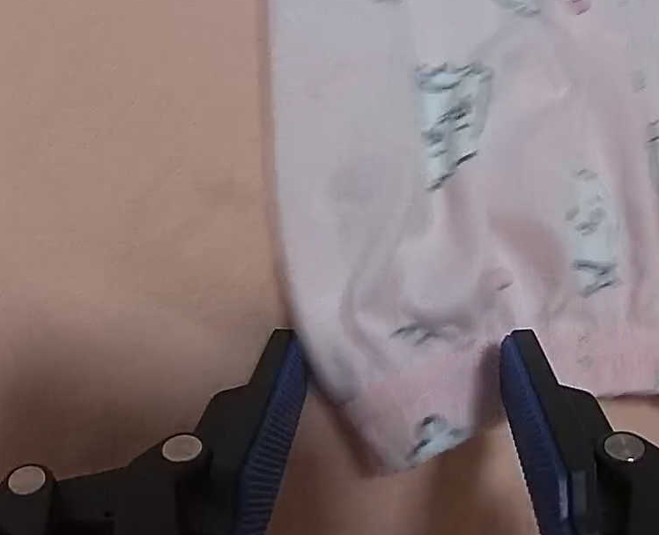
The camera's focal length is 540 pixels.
Q1. For my depth test, please say which of the surface at column 10, row 248 and the surface at column 502, row 155 is the farther object.
A1. surface at column 502, row 155

Q2. Give me the range from the camera to the surface at column 237, row 413. Use cm.
A2. 8.9

Q3. is the surface at column 563, row 155 more distant from the lens than the surface at column 282, row 40
True or false?
A3. true

Q4. Can you tell how far the surface at column 483, row 228 is from the camera (cm)?
A4. 14.1

